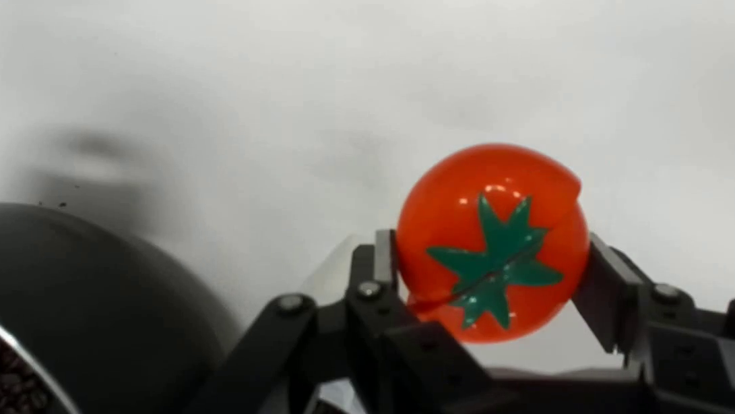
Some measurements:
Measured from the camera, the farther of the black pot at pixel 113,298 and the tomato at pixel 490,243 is the black pot.
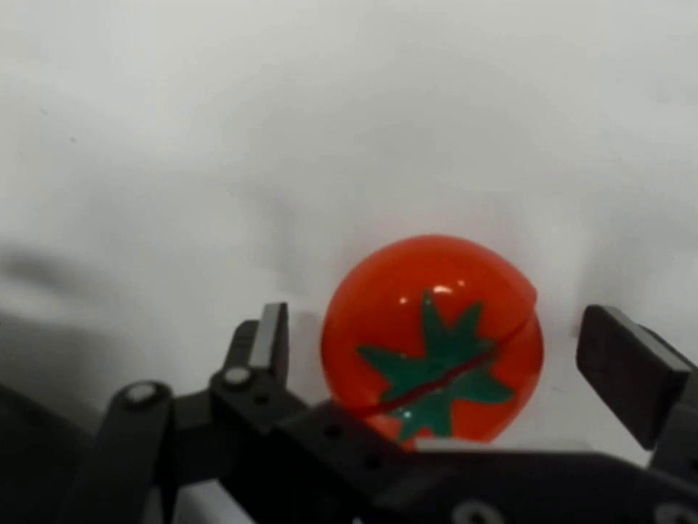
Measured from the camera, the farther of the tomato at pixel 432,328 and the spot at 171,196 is the spot at 171,196.
